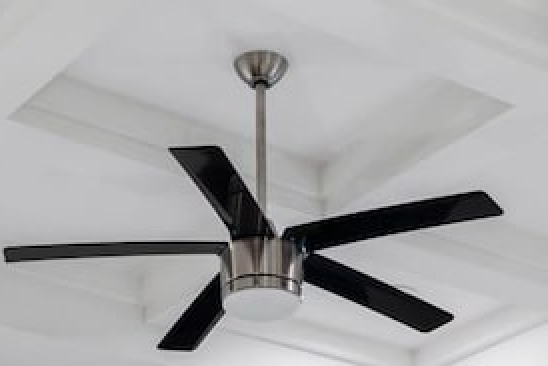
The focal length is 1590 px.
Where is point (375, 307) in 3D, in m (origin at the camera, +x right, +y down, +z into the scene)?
(0.22, 0.27, 3.51)

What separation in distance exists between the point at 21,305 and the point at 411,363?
1337mm

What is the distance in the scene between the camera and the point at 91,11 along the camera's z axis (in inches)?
121

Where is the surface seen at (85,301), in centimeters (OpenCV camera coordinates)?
(-52, 32, 434)

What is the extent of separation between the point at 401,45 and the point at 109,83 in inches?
28.7

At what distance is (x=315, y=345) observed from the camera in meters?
4.71

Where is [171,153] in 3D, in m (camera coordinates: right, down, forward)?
(-0.22, -0.06, 3.35)

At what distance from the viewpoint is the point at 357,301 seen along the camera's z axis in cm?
350

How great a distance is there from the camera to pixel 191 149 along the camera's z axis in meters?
3.11

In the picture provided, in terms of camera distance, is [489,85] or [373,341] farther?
[373,341]

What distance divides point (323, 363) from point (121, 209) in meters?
1.01

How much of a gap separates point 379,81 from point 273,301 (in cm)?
59

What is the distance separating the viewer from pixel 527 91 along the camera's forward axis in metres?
3.33

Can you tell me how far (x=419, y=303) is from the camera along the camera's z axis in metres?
3.50

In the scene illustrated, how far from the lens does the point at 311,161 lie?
3.89 metres

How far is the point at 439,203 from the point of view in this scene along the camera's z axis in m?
3.23

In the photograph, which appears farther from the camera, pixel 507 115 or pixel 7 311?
pixel 7 311

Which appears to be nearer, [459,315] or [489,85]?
[489,85]

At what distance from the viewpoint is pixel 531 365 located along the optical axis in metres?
4.53

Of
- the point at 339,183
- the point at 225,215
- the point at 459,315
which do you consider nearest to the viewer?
the point at 225,215

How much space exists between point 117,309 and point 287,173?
80 cm

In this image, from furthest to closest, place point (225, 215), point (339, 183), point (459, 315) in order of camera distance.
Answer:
point (459, 315) → point (339, 183) → point (225, 215)

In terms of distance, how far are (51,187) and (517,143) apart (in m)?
1.16
